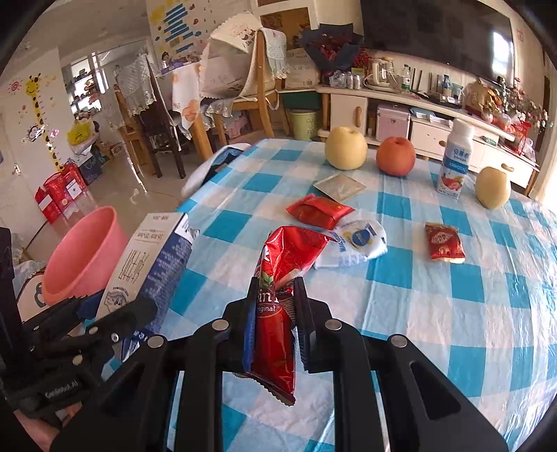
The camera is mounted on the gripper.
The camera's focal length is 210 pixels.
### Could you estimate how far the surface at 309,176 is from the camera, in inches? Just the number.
14.4

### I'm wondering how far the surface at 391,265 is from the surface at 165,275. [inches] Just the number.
8.9

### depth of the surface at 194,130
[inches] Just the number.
49.2

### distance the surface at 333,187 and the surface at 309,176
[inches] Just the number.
2.5

